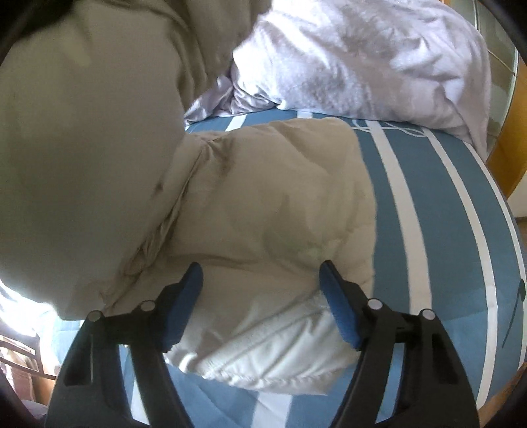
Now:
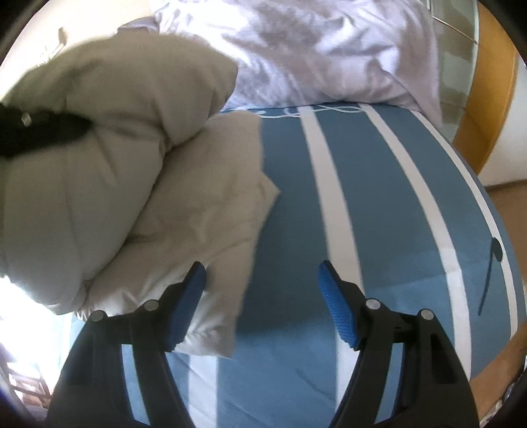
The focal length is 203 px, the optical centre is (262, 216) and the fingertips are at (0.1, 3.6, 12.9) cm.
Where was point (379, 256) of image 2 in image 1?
[445, 290]
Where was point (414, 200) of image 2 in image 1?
[471, 235]
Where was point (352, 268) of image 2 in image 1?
[426, 300]
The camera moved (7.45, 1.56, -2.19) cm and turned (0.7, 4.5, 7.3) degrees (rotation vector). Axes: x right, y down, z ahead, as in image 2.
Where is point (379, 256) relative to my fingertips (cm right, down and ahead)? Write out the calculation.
Same point in image 1: (445, 290)
Lens distortion: too large to triangulate
Estimated depth: about 16.8 cm
Right of the camera: about 11.2 cm
Down from the camera: about 3.8 cm
Offset = (right, down, depth) - fingertips = (11.2, 3.8, 16.8) - (0.1, 3.6, 12.9) = (11.1, 0.2, 3.9) cm
Between the fingers? no
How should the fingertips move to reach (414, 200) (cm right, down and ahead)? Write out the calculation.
Same point in image 1: (471, 235)
Lens distortion: too large to triangulate
Estimated depth: about 19.3 cm
Right of the camera: about 18.4 cm
Down from the camera: about -2.0 cm
Offset = (right, down, depth) - fingertips = (18.4, -2.0, 19.3) - (0.1, 3.6, 12.9) = (18.3, -5.6, 6.4) cm
Between the fingers? no
